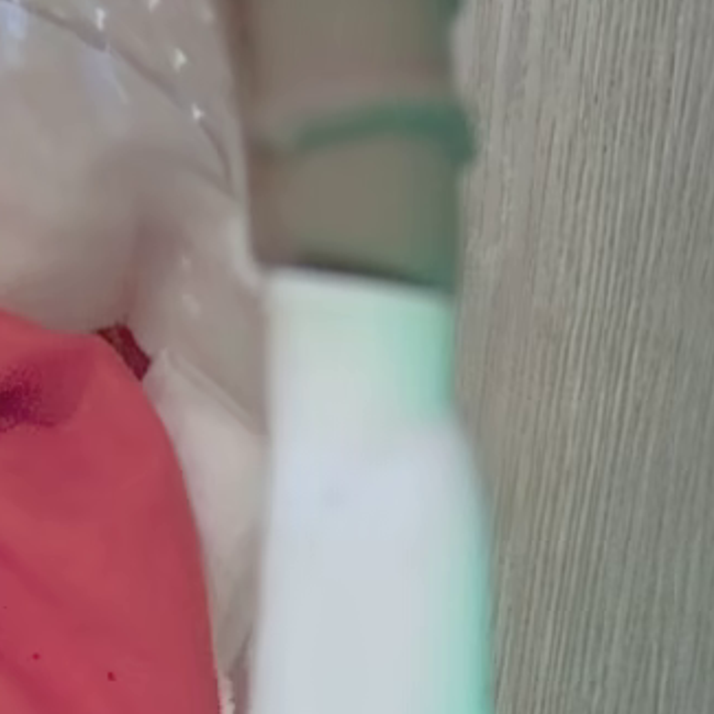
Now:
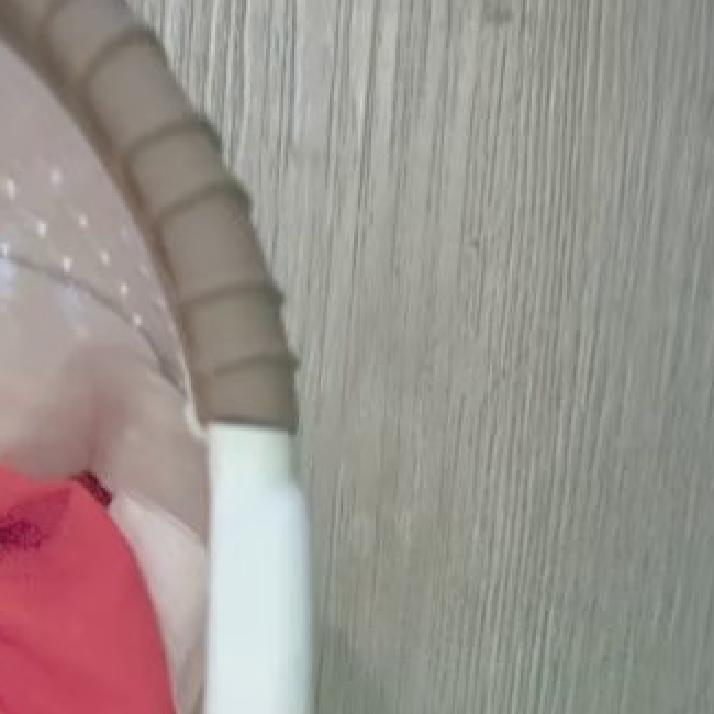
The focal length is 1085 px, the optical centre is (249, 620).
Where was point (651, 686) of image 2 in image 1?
out of view
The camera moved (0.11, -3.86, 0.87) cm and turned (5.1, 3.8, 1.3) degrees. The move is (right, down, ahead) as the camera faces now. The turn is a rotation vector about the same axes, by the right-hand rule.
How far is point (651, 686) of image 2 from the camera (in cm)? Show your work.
In image 1: out of view, so can't triangulate
Depth ≈ 24.1 cm
